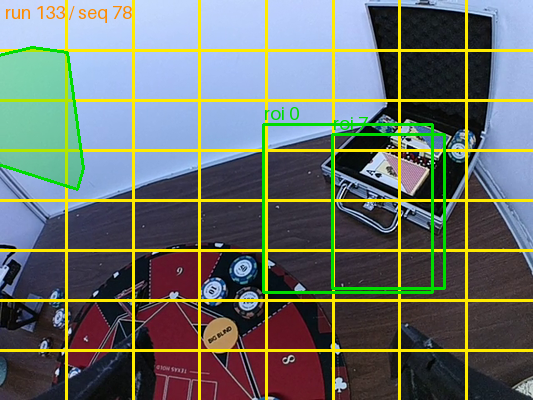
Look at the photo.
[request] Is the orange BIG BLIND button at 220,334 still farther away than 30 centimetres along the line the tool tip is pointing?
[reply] no
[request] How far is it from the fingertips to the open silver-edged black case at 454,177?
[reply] 38.2 centimetres
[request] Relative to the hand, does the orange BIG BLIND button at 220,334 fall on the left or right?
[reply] left
